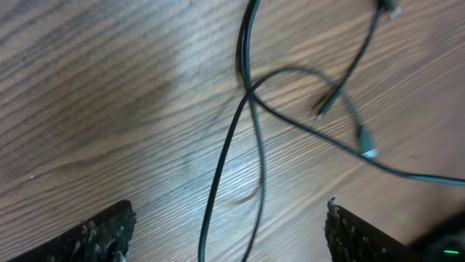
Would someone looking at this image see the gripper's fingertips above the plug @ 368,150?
no
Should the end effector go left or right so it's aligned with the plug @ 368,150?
right
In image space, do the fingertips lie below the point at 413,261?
no
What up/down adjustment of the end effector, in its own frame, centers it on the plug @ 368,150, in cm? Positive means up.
-7.2
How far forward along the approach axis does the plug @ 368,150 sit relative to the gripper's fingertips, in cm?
17.3
